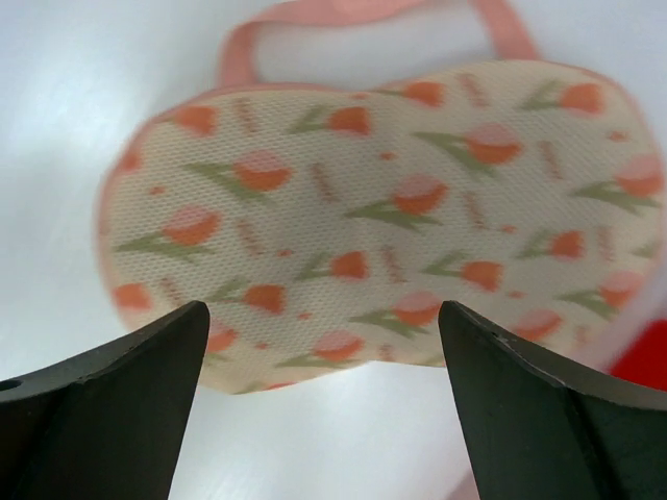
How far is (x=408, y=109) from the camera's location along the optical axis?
0.713 feet

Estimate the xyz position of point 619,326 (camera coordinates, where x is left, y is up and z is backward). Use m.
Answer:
(-0.195, -0.050, -0.275)

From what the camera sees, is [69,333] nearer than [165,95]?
No

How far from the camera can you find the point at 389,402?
0.298 m

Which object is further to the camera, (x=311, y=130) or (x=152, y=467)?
(x=311, y=130)

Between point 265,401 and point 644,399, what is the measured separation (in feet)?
0.859

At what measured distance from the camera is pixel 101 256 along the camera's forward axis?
0.227m

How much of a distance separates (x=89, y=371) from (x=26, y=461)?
0.077 ft

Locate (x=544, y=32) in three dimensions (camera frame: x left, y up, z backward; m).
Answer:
(-0.129, 0.135, -0.246)

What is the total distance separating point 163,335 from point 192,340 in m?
0.024

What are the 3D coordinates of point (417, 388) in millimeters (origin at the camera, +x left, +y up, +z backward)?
(-61, -98, -296)

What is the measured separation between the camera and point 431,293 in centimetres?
23.4

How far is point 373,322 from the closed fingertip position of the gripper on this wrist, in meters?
0.095

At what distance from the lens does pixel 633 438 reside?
0.056 meters

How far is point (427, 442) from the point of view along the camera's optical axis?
307 millimetres

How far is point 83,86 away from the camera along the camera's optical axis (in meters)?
0.243

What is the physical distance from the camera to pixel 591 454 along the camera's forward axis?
0.065 metres

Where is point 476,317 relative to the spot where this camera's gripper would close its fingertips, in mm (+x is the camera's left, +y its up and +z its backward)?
(-47, 1, 26)

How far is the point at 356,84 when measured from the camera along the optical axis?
0.811 feet

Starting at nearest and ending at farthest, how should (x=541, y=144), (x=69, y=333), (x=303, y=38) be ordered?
(x=541, y=144)
(x=303, y=38)
(x=69, y=333)

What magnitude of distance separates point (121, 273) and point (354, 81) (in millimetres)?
176

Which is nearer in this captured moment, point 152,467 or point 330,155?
point 152,467

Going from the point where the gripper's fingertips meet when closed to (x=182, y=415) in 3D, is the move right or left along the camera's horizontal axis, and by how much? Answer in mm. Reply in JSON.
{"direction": "left", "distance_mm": 42}

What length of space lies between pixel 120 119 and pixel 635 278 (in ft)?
1.045

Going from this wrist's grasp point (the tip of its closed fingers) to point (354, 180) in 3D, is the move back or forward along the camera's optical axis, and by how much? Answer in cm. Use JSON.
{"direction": "forward", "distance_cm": 7.2}

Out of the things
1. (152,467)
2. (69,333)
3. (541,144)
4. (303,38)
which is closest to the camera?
(152,467)

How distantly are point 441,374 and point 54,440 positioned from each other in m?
0.266
